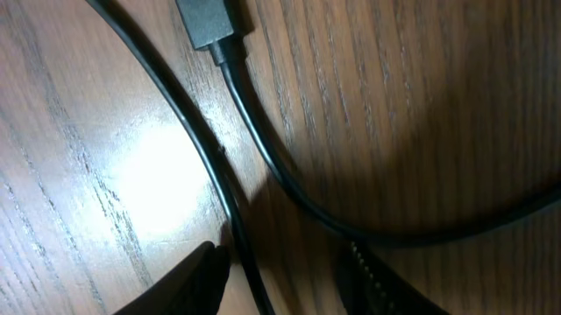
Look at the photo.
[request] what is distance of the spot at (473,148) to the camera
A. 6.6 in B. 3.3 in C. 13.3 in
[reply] B.
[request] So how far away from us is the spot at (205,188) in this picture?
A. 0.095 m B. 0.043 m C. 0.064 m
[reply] A.
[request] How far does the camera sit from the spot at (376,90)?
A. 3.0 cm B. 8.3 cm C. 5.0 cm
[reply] B.
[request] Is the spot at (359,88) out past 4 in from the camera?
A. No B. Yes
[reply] A.
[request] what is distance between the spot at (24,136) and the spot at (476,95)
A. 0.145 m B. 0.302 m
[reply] A.
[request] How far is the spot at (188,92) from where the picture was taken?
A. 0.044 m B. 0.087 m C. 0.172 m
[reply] B.
